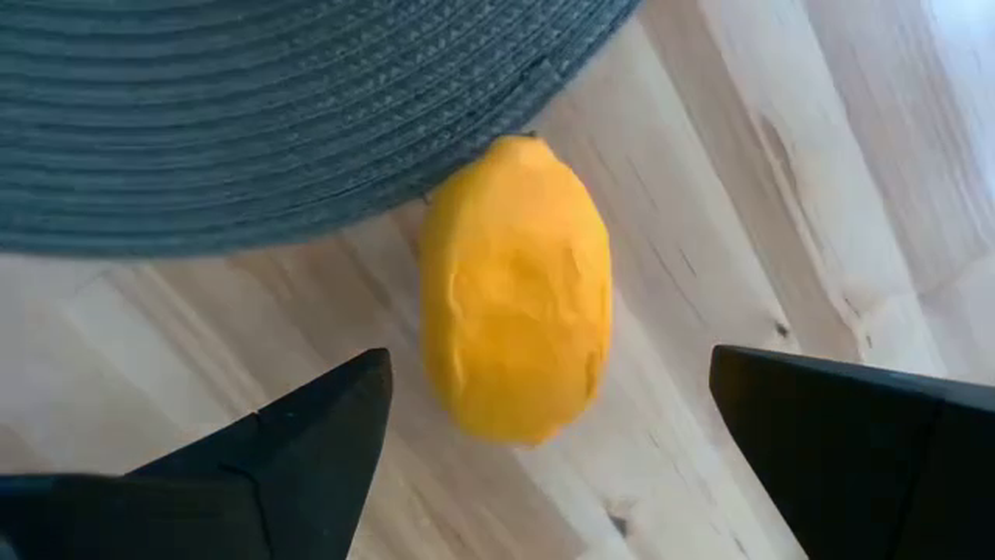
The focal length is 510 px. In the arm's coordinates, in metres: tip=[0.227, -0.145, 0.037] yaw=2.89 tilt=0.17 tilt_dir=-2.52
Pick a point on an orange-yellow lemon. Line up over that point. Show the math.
Orange-yellow lemon: at (516, 262)
Where the gripper would land: (553, 363)
Gap right in the picture ≈ -0.008 m
Gap up in the picture ≈ 0.022 m
Picture right, in the arm's axes = (cos(yaw), sin(yaw)) = (cos(2.89), sin(2.89)) = (-0.969, 0.249)
Picture up, in the arm's axes = (-sin(yaw), cos(yaw)) = (-0.249, -0.969)
Move = gap right × picture right + gap up × picture up = -0.008 × (-0.969, 0.249) + 0.022 × (-0.249, -0.969) = (0.002, -0.023) m
Goal = tip + move = (0.227, -0.145) + (0.002, -0.023) = (0.229, -0.168) m
Length of the move = √(0.002² + (-0.023)²) = 0.023 m
Already lined up (within 0.02 m)? 0.023 ≥ 0.02, so no
